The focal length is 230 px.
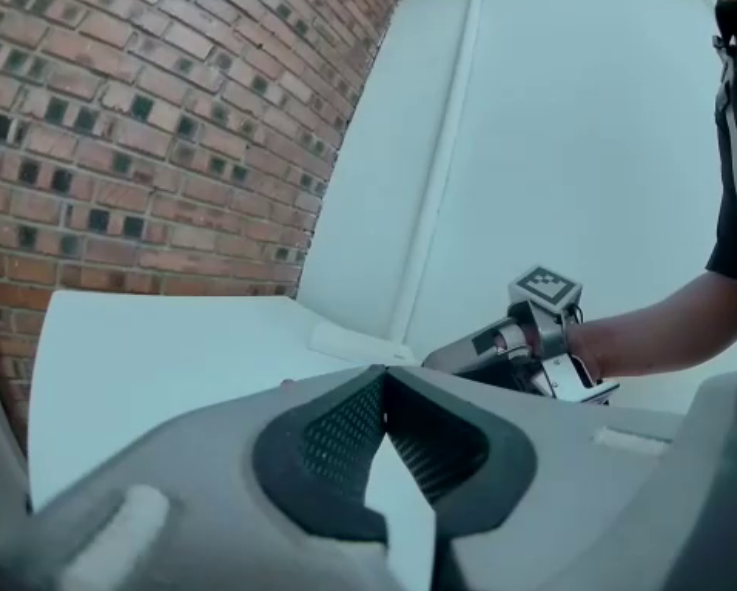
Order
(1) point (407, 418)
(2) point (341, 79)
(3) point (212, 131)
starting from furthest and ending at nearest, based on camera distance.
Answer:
(2) point (341, 79) → (3) point (212, 131) → (1) point (407, 418)

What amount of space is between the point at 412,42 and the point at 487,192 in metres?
0.666

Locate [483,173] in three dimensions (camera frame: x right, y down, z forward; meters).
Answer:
(0.267, -0.275, 0.451)

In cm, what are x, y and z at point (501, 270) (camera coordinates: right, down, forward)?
(28.1, -4.5, 44.5)

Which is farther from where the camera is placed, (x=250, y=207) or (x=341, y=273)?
(x=341, y=273)

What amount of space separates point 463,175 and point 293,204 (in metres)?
0.489

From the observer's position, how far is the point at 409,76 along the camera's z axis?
53.1 cm

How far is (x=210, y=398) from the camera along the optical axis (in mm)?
256

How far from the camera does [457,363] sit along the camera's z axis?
0.220 meters

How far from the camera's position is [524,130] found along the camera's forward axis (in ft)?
1.259

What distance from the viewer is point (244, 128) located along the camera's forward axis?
1.443 ft

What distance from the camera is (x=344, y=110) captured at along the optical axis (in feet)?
2.055

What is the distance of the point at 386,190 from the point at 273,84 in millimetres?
426

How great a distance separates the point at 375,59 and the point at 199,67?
0.653m

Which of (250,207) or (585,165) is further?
(250,207)

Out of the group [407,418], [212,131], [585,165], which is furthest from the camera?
[212,131]

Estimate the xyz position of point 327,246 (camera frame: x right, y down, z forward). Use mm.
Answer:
(-130, -153, 711)

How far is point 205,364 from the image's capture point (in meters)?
0.305

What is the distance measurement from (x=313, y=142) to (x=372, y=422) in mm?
744

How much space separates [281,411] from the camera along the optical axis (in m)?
0.073

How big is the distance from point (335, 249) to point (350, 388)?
0.633m

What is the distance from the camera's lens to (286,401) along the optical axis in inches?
3.13

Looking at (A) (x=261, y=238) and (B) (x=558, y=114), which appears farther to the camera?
(A) (x=261, y=238)
